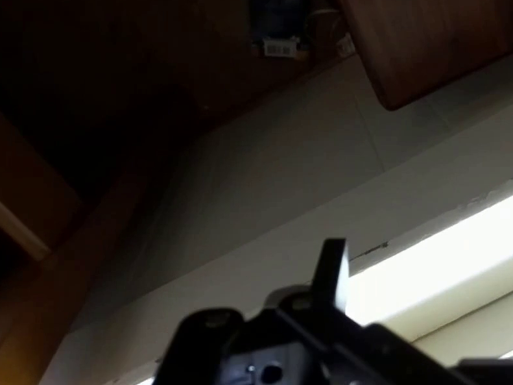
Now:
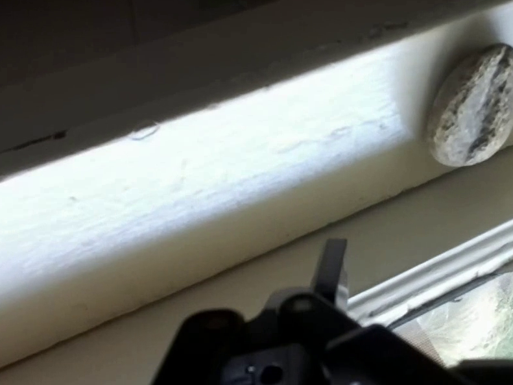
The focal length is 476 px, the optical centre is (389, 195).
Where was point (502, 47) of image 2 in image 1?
out of view
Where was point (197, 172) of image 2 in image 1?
[451, 258]
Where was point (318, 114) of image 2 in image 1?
out of view
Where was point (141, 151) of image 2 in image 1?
[424, 250]
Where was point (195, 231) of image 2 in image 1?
[449, 292]
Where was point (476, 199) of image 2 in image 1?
out of view
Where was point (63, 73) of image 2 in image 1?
[349, 193]
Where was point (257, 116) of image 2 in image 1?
[484, 223]
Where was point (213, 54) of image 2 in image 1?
[441, 175]
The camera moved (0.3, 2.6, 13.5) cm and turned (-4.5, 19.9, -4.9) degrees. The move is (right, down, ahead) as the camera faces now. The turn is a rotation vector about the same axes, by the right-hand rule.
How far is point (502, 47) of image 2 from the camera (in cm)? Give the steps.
Match in image 1: out of view, so can't triangulate
Depth by eye: about 19.6 cm
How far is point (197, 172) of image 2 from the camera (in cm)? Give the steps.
Match in image 1: (451, 258)
Lens distortion: small
Corrected for the turn = (451, 258) rotated by (4.5, -19.9, 4.9) degrees = (280, 219)
Shift in x = 280 - 197 = 83 px
Pixels from centre = 280 - 389 = -109 px
Depth = (focal length * move right - pixels from centre * move ahead) / shift = (476 * 0.3 - (-109) * 13.5) / 83 = (142.8 - (-1471.5)) / 83 = 1614.3 / 83 = 19.4 cm
